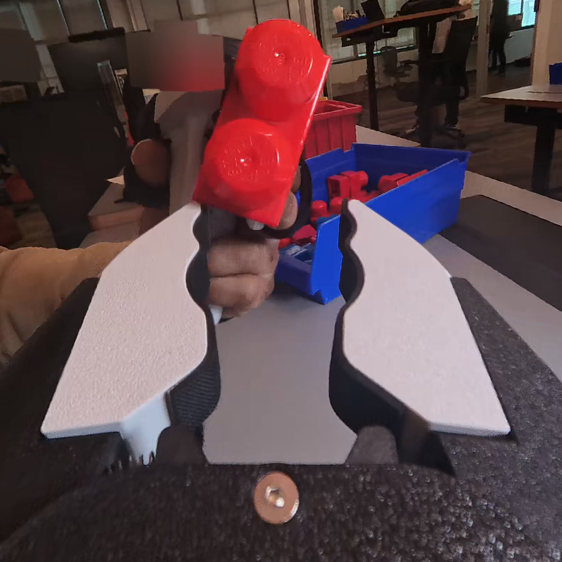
| point (433, 119) depth (from camera) | 146 in. |
| point (105, 103) rearward offset from point (242, 249) | 46 in. |
| distance camera to point (179, 202) | 6 in. |
| proximity winner point (433, 303) vs point (55, 173) | Point (433, 303). |
